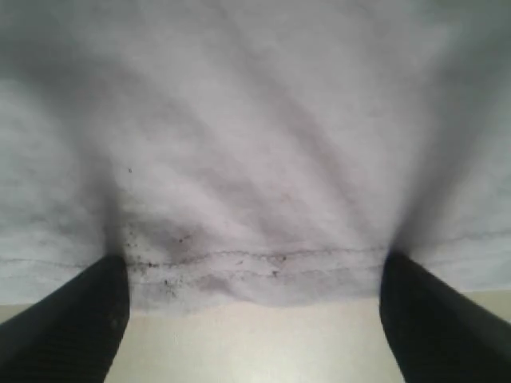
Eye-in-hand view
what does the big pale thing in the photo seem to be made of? it looks like soft, wrinkled fabric.
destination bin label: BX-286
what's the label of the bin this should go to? bx-286
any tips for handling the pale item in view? grip the edge gently and keep it smooth
how far left right up down to get on the stitched hem @ (255, 255)
[inches] Leave out the unit. Positive means left and up. [+0.0, +0.2]
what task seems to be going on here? handling or spreading out a cloth
